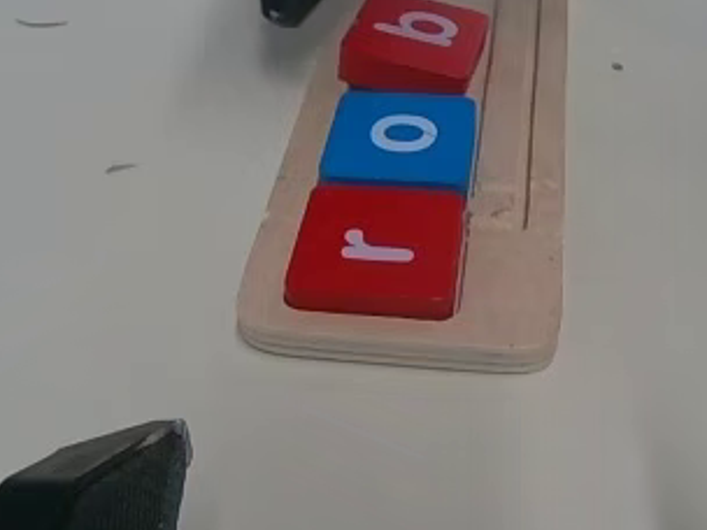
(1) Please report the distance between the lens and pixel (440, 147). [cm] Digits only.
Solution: 21.2
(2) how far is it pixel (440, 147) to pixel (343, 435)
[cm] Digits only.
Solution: 7.4
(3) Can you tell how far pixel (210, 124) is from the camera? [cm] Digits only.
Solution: 24.3
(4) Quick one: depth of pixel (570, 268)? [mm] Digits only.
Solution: 199
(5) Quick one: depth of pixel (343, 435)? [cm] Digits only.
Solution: 17.2
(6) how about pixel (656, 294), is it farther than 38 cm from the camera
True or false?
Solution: false
